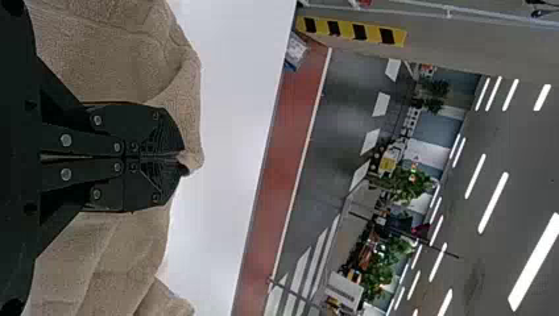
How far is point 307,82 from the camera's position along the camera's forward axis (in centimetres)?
276.7

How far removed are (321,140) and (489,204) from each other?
416.6 cm

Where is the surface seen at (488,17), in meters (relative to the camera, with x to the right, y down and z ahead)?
(1.109, -0.740, 1.500)

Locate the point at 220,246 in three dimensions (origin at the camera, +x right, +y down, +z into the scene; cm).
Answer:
(-11.8, 18.2, 57.4)

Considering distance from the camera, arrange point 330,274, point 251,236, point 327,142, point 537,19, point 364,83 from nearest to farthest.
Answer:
point 537,19 < point 251,236 < point 327,142 < point 364,83 < point 330,274

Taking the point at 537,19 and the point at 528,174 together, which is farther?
the point at 528,174

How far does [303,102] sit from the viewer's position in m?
2.836

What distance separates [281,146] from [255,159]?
6.915 feet

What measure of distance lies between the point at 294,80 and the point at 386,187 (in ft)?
23.365

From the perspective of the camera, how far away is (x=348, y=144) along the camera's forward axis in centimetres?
521.0

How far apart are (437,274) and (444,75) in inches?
339.18

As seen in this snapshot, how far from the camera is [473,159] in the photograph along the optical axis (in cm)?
840.6

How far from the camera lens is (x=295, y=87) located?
257.2 cm

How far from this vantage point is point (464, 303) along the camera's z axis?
5093 mm

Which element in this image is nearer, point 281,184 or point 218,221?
point 218,221

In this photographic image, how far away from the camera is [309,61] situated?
263.5 cm

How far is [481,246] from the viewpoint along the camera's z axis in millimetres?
5291

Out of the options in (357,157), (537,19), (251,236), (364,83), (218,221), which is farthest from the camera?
(357,157)

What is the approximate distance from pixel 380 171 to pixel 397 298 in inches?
227.73

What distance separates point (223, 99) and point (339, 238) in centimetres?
739.0

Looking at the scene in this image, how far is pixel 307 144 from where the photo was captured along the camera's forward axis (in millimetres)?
3295

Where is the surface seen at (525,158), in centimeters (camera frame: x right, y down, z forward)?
(414.0, 3.1, 476.1)
